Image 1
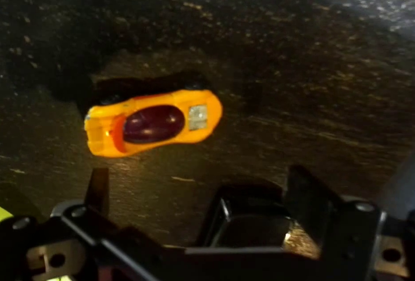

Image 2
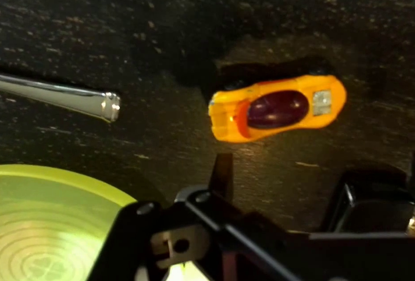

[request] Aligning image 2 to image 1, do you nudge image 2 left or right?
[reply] left
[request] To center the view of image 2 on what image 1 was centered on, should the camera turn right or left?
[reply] right
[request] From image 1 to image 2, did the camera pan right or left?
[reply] left
